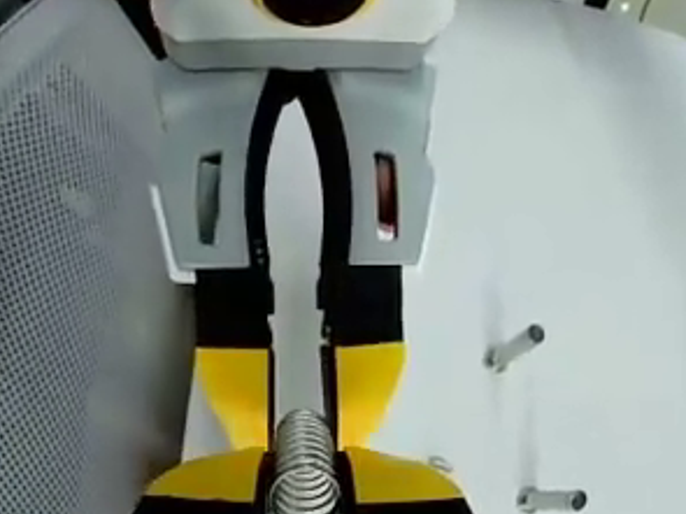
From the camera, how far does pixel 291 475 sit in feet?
0.348

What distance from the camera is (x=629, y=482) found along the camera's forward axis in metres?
0.269

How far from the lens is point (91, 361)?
0.779 ft

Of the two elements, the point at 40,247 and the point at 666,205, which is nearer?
the point at 40,247

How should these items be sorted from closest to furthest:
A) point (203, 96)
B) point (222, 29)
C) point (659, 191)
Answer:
point (222, 29) < point (203, 96) < point (659, 191)

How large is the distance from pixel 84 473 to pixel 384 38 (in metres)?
0.250

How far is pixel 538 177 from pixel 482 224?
0.242 feet

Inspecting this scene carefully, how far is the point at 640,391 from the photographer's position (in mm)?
299

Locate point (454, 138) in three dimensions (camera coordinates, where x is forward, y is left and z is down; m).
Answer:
(0.378, -0.090, -0.093)

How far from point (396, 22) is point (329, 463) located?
0.357 ft

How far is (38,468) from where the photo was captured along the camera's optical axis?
7.57 inches

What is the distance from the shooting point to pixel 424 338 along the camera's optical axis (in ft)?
0.992

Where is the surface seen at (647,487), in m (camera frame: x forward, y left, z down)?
(0.267, -0.217, 0.160)

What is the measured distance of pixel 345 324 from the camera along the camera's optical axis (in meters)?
0.143

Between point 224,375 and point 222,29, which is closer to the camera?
point 222,29

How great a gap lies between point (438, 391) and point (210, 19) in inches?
9.71

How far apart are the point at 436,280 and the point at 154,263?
0.596 ft

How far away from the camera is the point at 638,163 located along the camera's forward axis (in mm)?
395

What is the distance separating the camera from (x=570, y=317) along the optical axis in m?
0.319

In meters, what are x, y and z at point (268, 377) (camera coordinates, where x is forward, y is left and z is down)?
(0.139, 0.021, 0.035)

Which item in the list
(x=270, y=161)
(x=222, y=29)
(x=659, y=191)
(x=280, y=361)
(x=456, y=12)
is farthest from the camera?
(x=456, y=12)

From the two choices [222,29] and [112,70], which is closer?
[222,29]
